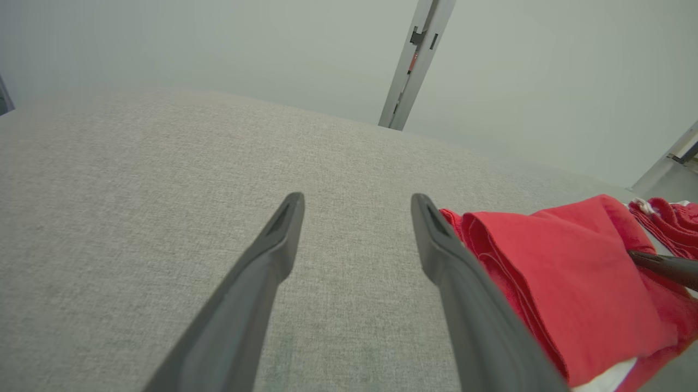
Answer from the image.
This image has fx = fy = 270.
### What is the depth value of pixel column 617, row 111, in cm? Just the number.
76.6

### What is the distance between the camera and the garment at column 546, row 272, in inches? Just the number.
7.7

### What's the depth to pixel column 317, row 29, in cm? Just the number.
59.7

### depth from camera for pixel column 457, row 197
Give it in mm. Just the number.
305

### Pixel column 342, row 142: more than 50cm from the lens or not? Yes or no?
no

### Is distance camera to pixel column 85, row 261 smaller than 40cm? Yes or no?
yes

